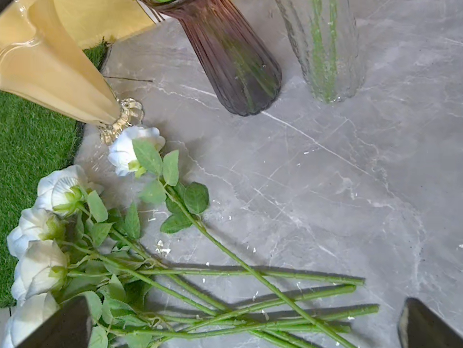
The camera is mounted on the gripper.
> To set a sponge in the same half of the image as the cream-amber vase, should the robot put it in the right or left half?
left
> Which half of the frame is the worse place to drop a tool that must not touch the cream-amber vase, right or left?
left
